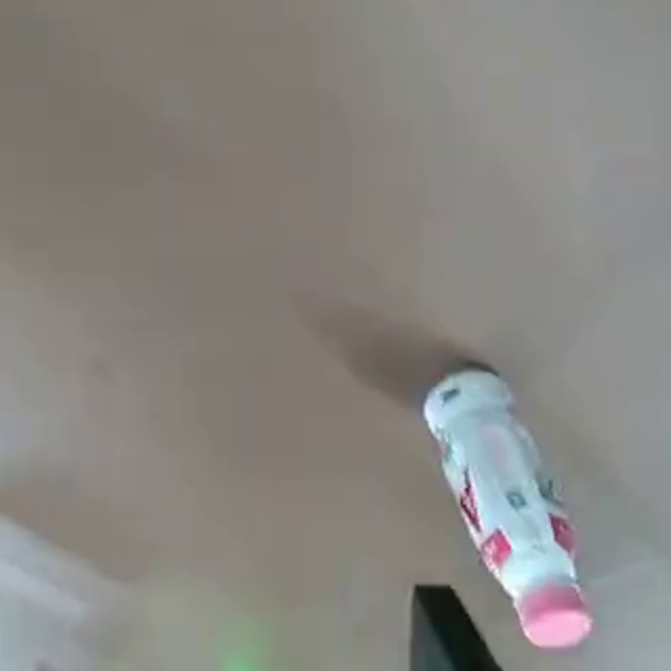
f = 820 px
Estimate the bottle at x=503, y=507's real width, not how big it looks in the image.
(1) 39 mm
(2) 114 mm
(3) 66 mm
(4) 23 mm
(3) 66 mm
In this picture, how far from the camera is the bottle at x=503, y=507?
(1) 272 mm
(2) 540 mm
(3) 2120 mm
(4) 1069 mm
(2) 540 mm
